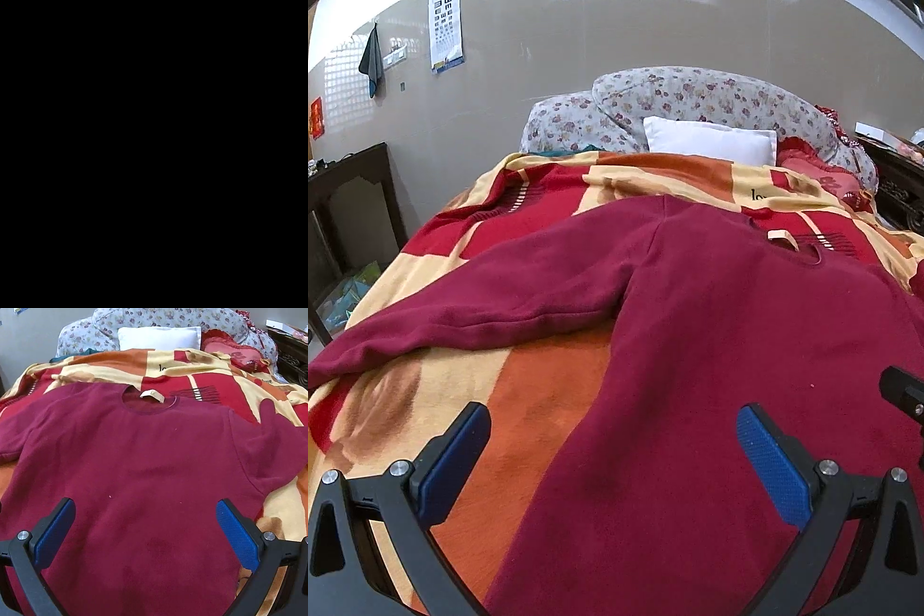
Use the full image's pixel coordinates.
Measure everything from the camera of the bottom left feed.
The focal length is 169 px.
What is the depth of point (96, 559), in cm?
14.3
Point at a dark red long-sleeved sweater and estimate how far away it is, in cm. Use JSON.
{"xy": [138, 469], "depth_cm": 21.3}
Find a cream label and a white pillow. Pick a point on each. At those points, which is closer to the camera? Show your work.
Cream label: at (153, 394), depth ~ 31.6 cm
White pillow: at (159, 336), depth ~ 65.0 cm
Comparison: 31.6 < 65.0
Closer: cream label
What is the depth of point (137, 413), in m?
0.26
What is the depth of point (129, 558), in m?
0.14
